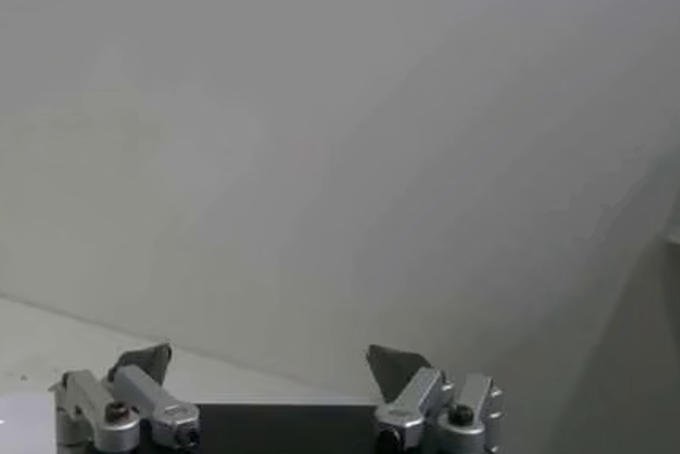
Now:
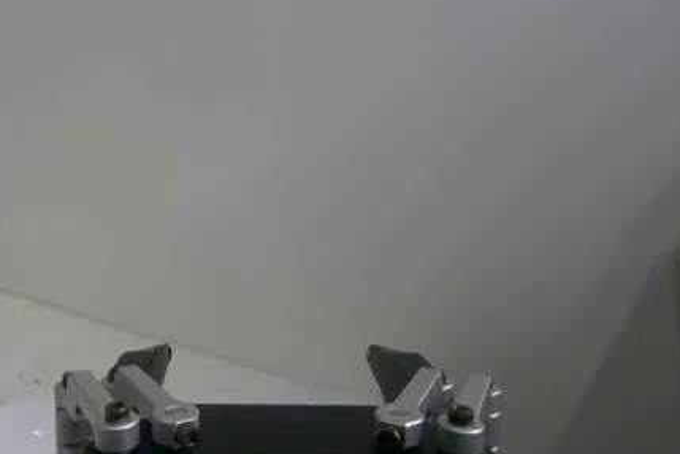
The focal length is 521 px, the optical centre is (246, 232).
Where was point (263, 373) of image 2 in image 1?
[254, 371]
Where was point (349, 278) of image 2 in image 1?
[336, 274]
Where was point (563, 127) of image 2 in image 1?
[544, 119]
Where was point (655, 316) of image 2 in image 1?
[645, 307]
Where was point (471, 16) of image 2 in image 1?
[448, 12]
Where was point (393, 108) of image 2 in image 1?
[375, 105]
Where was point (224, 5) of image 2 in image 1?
[206, 8]
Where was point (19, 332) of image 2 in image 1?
[10, 332]
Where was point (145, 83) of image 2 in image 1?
[130, 86]
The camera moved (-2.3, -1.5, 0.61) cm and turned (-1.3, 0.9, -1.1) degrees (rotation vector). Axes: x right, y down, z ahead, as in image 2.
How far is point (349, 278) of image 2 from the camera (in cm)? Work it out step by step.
Match in image 1: (336, 274)
Lens distortion: small
Corrected for the turn = (336, 274) rotated by (1.3, -0.9, 1.1) degrees = (327, 264)
Disparity in x = 327 - 349 = -22 px
Pixels from centre = 327 - 246 = 81 px
Depth = (focal length * move right - pixels from centre * move ahead) / disparity = (521 * (-2.3) - 81 * 0.61) / (-22) = (-1198.3 - 49.41) / (-22) = -1247.71 / (-22) = 56.7 cm
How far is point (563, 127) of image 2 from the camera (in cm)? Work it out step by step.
Match in image 1: (544, 119)
Lens distortion: small
Corrected for the turn = (544, 119) rotated by (1.3, -0.9, 1.1) degrees = (537, 113)
Disparity in x = 537 - 563 = -26 px
Pixels from centre = 537 - 246 = 291 px
Depth = (focal length * move right - pixels from centre * move ahead) / disparity = (521 * (-2.3) - 291 * 0.61) / (-26) = (-1198.3 - 177.51) / (-26) = -1375.81 / (-26) = 52.9 cm
